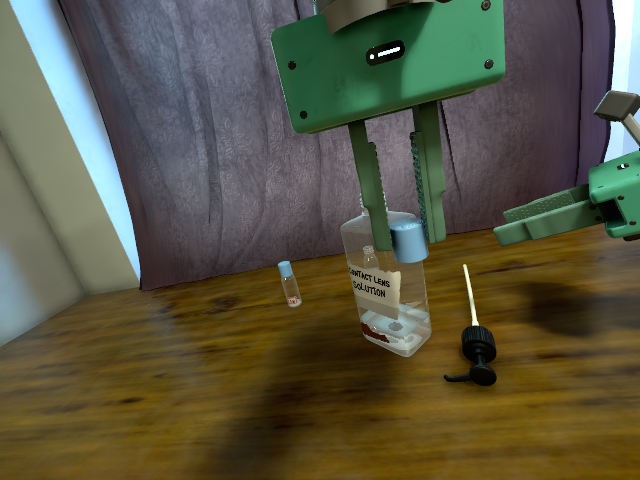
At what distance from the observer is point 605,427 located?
25.0 centimetres

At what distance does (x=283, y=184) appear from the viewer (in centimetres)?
71.4

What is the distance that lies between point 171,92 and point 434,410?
808 mm

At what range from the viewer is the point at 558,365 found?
316mm

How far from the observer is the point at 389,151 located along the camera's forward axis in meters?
0.672

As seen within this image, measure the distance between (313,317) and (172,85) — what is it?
2.056 ft

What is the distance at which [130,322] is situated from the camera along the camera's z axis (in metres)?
0.678

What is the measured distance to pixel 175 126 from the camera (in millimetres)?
709

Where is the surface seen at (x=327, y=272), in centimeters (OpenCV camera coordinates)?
(1.8, 7.7, 68.7)

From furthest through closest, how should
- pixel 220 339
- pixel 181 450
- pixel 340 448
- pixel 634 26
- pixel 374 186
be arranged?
pixel 634 26 → pixel 220 339 → pixel 181 450 → pixel 340 448 → pixel 374 186

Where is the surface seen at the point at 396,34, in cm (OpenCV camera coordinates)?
(3.7, -10.0, 14.2)

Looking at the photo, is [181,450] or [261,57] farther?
[261,57]

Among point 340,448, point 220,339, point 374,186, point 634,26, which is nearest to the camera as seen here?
point 374,186

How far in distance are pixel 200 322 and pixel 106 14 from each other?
27.34 inches

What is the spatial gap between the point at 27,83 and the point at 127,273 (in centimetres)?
55.3

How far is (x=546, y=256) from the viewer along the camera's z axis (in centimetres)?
53.1

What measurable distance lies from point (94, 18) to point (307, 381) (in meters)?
0.850

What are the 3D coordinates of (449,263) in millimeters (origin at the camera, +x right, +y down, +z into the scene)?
(262, 48, 591)

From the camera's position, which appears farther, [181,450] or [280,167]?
[280,167]

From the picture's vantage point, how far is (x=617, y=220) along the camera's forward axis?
0.869 feet

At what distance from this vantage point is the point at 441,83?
0.480 feet

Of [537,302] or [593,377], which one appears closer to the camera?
[593,377]

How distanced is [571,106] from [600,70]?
7.2 cm
